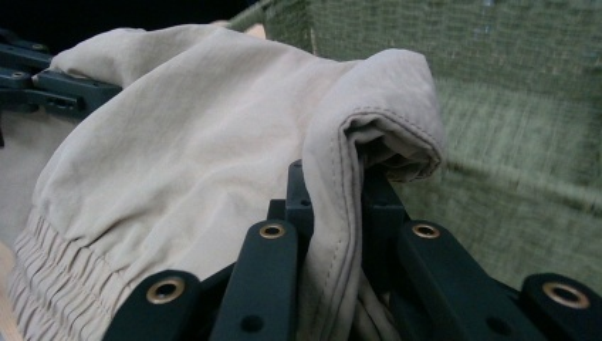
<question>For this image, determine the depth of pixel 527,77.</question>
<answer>That's 13.2 in.</answer>
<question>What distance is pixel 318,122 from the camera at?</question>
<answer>The depth is 3.2 in.</answer>
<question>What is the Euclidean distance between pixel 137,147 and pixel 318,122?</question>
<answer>roughly 4.6 in</answer>
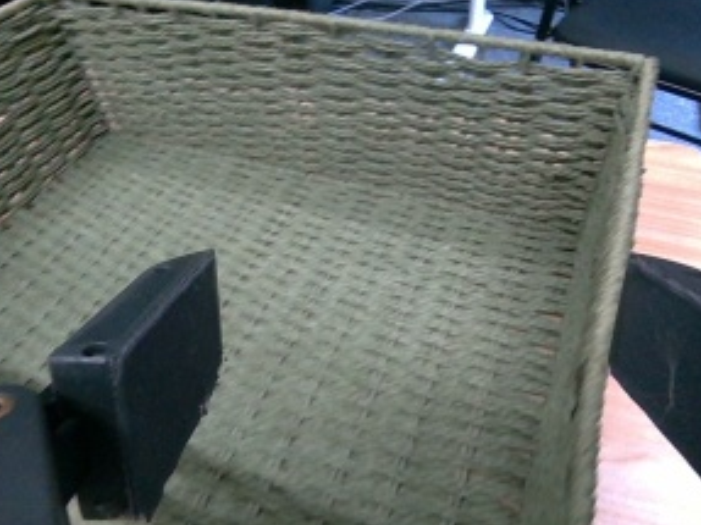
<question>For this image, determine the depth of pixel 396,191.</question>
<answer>That's 13.9 in.</answer>
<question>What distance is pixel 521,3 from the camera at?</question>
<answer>The depth is 74.6 in.</answer>
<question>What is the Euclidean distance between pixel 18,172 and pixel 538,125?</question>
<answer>roughly 13.5 in</answer>
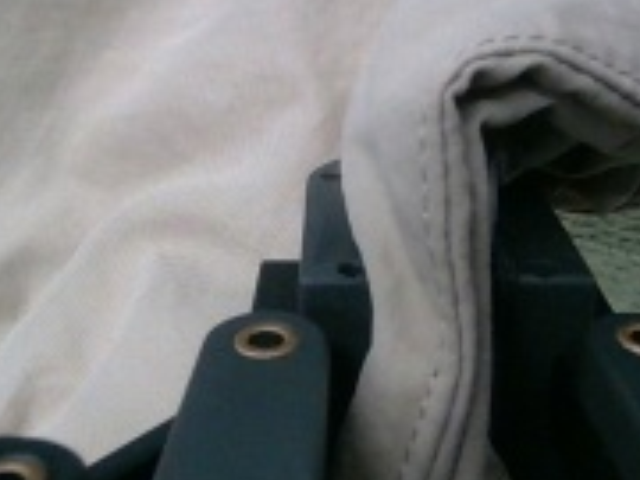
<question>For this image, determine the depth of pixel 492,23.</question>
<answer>That's 3.0 in.</answer>
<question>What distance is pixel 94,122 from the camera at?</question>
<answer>The depth is 6.0 in.</answer>
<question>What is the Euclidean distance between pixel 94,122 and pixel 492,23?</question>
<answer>roughly 3.8 in</answer>
